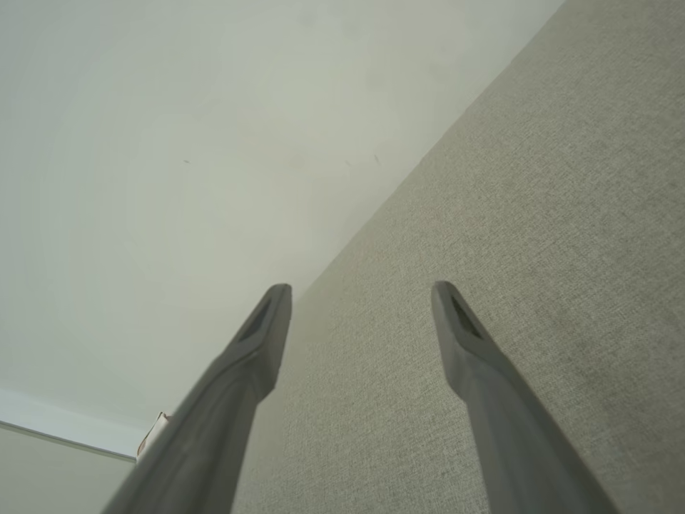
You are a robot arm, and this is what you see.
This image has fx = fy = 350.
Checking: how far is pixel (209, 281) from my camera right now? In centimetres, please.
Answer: 75.3 cm.
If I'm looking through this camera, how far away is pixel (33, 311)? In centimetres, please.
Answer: 84.4 cm.
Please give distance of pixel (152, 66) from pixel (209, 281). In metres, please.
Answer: 0.392 m.
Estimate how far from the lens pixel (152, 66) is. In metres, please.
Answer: 0.534 m.
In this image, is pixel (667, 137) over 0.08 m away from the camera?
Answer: Yes.
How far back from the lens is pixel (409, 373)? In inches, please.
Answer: 8.9 in.
